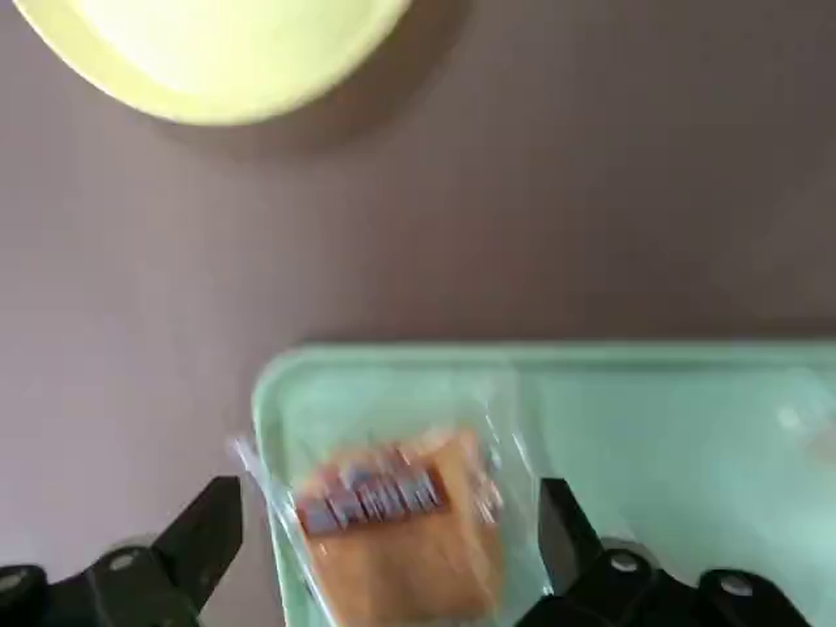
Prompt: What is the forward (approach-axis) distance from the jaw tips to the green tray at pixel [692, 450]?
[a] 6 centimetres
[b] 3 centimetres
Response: a

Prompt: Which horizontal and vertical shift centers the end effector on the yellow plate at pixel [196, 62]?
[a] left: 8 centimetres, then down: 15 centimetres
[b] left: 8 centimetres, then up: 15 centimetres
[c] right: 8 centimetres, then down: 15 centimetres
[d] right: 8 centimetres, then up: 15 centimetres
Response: b

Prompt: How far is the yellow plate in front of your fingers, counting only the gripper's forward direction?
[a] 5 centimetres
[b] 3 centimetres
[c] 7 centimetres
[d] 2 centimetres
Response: c

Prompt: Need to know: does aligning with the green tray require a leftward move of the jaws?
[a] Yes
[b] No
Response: b

